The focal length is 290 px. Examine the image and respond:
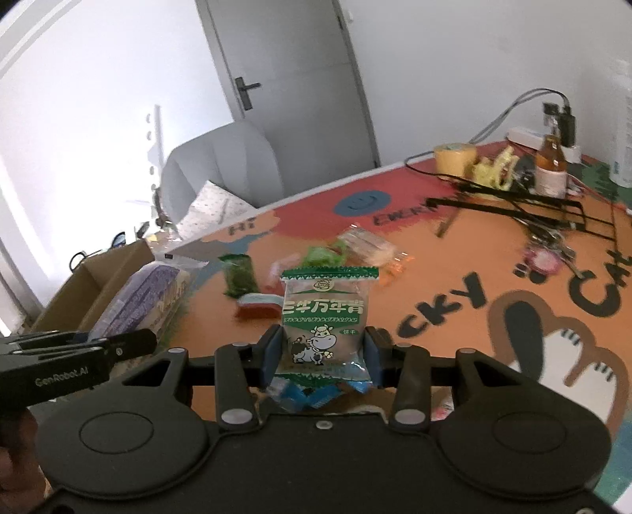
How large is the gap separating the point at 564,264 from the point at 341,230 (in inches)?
11.75

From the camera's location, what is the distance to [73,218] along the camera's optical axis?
5.503ft

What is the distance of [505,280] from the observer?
0.26 metres

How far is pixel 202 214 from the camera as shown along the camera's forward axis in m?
1.02

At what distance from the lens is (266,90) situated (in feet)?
5.40

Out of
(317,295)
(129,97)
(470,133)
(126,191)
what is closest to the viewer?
(317,295)

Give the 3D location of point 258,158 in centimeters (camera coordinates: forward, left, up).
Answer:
(101.6, 23.8, 37.4)

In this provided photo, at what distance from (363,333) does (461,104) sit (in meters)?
1.10

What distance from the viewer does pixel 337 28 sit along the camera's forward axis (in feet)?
4.93

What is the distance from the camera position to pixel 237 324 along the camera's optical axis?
0.32 metres

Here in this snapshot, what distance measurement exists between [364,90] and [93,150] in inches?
76.69

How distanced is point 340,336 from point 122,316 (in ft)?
0.55

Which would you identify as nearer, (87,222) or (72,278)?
(72,278)

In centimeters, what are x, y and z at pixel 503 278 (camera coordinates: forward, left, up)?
(25.9, -18.0, -1.8)

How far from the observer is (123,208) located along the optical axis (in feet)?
5.78

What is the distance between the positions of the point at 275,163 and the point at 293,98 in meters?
1.01

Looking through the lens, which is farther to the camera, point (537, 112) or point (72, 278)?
point (537, 112)

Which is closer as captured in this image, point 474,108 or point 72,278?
point 72,278

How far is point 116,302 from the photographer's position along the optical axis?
0.631 ft

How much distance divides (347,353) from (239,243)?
391 mm

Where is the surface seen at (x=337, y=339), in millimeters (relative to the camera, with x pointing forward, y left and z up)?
(128, -6, -34)

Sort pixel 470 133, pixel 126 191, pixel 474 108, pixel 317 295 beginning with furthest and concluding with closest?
pixel 126 191, pixel 470 133, pixel 474 108, pixel 317 295

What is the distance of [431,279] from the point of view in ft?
0.95
